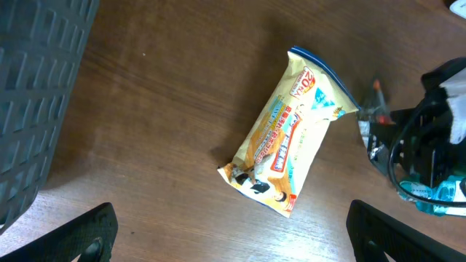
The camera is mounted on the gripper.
my fingertips and the packet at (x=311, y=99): how far apart?
a) 142mm
b) 247mm

b) 247mm

